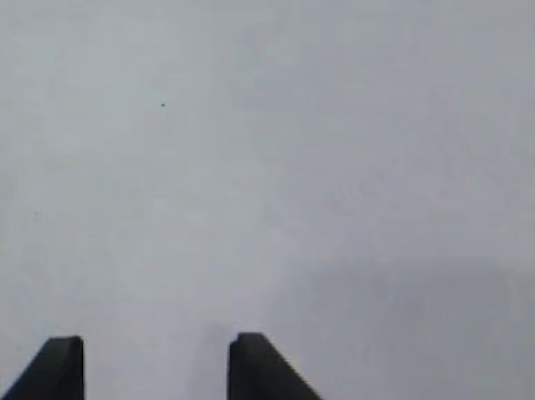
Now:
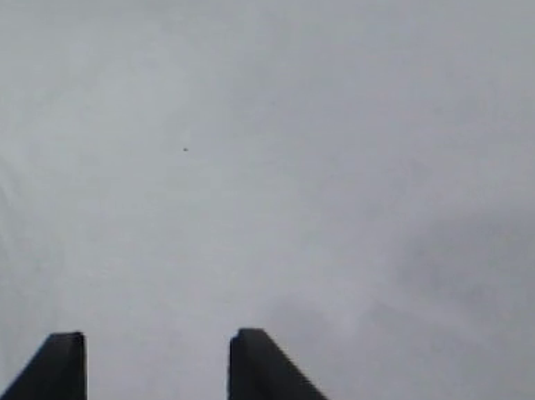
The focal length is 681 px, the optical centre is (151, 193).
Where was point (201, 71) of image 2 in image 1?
[195, 31]
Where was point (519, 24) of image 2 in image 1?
[512, 64]
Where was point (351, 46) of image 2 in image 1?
[349, 45]
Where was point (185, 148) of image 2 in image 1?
[163, 105]
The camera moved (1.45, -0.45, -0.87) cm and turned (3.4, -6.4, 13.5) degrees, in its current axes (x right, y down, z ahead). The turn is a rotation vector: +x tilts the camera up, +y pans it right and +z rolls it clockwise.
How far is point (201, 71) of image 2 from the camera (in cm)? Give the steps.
Match in image 1: (195, 31)
Lens distortion: small
With the camera's turn undone = (195, 31) rotated by (-3.4, 6.4, -13.5) degrees = (236, 57)
Shift in x = 236 - 201 = 35 px
Pixels from centre = 236 - 151 = 85 px
Depth = (focal length * move right - pixels from centre * move ahead) / shift = (681 * 1.45 - 85 * (-0.87)) / 35 = (987.45 - (-73.95)) / 35 = 1061.4 / 35 = 30.3 cm
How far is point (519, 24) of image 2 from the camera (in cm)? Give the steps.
Match in image 1: (512, 64)
Lens distortion: small
With the camera's turn undone = (512, 64) rotated by (-3.4, 6.4, -13.5) degrees = (571, 4)
Shift in x = 571 - 519 = 52 px
Pixels from centre = 571 - 151 = 420 px
Depth = (focal length * move right - pixels from centre * move ahead) / shift = (681 * 1.45 - 420 * (-0.87)) / 52 = (987.45 - (-365.4)) / 52 = 1352.85 / 52 = 26.0 cm
